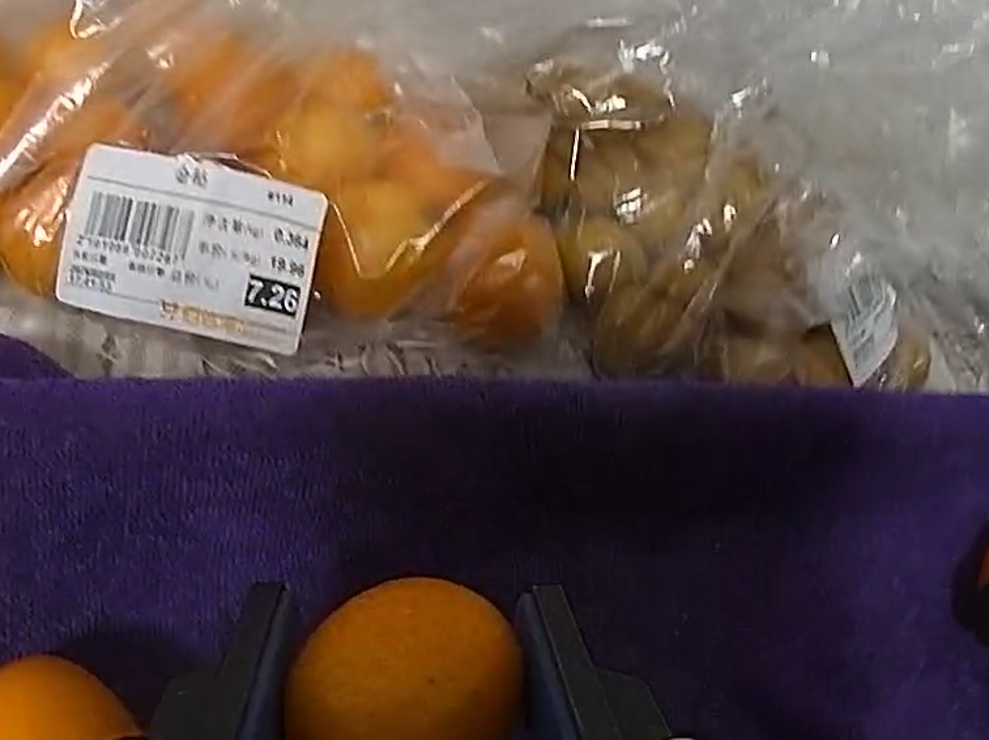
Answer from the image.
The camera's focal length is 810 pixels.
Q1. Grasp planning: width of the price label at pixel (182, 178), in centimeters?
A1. Looks like 4 centimeters.

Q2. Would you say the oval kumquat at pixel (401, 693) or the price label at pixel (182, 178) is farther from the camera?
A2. The price label, I'd say.

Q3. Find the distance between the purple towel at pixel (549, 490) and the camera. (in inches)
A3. About 6 inches.

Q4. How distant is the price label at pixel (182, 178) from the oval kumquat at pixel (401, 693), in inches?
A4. 5 inches or so.

